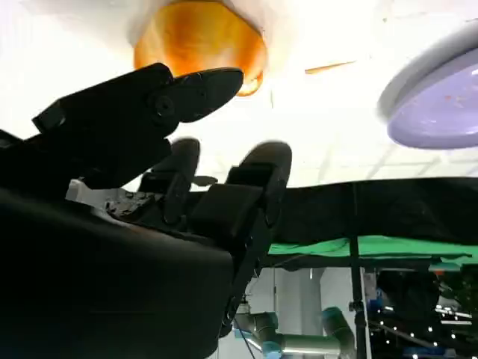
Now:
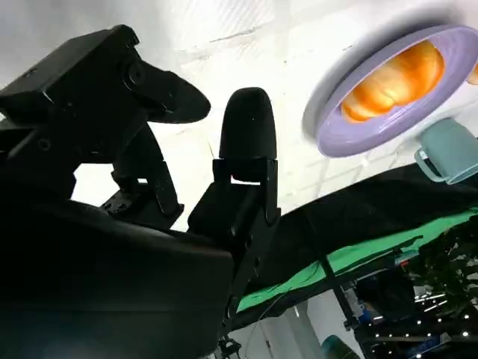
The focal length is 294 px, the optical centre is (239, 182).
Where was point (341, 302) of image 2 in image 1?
[354, 283]
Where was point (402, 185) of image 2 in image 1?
[474, 196]
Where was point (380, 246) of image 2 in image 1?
[419, 248]
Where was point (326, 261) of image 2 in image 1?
[356, 242]
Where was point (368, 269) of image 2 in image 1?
[397, 264]
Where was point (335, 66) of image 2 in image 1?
[447, 42]
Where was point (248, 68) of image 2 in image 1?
[338, 20]
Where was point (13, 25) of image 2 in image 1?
out of view
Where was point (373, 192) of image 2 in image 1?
[437, 193]
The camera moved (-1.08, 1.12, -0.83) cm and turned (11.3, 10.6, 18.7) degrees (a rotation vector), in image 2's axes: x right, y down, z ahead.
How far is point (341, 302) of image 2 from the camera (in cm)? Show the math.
Match in image 1: (354, 283)
Lens distortion: small
Without the rotation = (354, 283) rotated by (-11.3, -10.6, -18.7) degrees = (337, 308)
Shift in y = 308 - 302 = 6 px, too small to triangulate
Depth by eye ≈ 78.6 cm
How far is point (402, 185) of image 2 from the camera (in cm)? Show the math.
Match in image 1: (474, 196)
Lens distortion: small
Without the rotation = (474, 196) rotated by (-11.3, -10.6, -18.7) degrees = (399, 189)
Shift in y = 189 - 185 = 4 px, too small to triangulate
Depth by eye ≈ 91.8 cm
